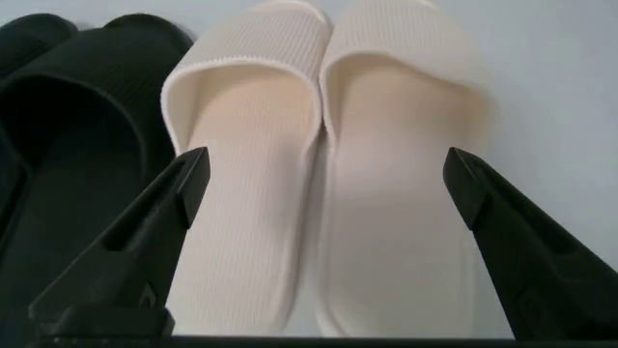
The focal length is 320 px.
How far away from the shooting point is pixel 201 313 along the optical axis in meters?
0.181

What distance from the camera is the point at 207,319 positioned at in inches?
7.19

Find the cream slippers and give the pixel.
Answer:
(387, 213)
